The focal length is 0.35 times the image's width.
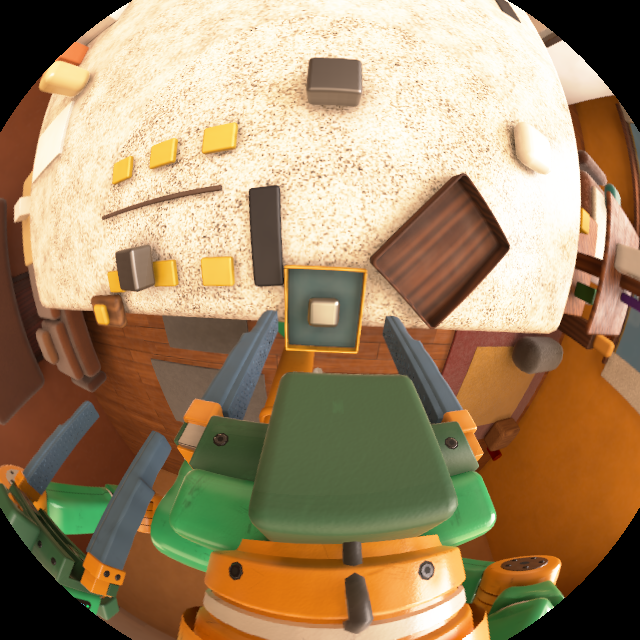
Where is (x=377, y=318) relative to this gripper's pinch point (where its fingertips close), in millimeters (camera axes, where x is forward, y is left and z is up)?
(211, -91, 5)

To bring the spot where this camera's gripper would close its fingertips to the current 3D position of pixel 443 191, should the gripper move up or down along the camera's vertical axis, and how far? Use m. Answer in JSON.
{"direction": "up", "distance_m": 0.191}

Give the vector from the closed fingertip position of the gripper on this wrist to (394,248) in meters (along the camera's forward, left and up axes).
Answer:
(0.155, -0.108, 0.114)

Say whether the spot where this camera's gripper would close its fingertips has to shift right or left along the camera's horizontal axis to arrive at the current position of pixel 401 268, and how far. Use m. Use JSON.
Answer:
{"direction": "right", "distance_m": 0.122}

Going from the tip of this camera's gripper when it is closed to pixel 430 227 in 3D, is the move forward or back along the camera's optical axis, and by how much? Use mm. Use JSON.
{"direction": "forward", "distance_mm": 138}

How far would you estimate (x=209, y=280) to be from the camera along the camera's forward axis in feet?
1.114

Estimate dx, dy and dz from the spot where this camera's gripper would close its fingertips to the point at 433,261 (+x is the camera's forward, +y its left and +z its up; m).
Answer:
(0.160, -0.179, 0.099)

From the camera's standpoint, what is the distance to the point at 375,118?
0.241m

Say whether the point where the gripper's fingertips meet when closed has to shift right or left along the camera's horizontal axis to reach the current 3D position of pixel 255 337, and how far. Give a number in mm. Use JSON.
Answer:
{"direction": "left", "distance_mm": 46}

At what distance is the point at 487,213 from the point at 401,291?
211 mm

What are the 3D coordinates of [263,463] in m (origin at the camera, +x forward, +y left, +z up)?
(0.029, 0.009, -0.022)

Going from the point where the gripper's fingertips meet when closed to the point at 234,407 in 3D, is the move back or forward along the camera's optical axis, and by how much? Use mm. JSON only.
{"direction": "back", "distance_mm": 87}

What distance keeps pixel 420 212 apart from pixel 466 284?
157 millimetres

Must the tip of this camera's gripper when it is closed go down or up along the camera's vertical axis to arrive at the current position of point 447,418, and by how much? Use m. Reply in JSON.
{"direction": "down", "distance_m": 0.036}

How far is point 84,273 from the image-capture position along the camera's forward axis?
1.127ft

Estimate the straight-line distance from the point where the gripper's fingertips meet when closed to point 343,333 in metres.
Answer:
0.212

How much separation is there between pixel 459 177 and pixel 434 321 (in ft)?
0.797

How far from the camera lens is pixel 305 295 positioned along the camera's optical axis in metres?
0.352

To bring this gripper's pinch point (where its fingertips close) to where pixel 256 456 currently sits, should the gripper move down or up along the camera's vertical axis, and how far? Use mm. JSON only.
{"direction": "down", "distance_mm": 33}

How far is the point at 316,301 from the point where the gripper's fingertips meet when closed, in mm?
171
